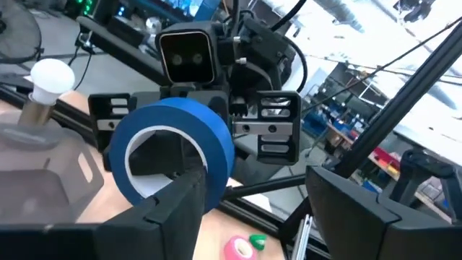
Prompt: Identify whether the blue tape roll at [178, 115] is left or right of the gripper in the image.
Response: From what I can see, left.

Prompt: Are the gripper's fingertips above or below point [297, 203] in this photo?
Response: In the photo, the gripper's fingertips are above point [297, 203].

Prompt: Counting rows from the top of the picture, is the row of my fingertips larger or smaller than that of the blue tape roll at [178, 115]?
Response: The row number is larger for the fingertips.

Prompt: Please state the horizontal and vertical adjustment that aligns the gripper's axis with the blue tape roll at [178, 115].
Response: You'd move 35 mm to the left and 26 mm up.

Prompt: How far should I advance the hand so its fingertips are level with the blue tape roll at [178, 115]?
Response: 6 mm or so.

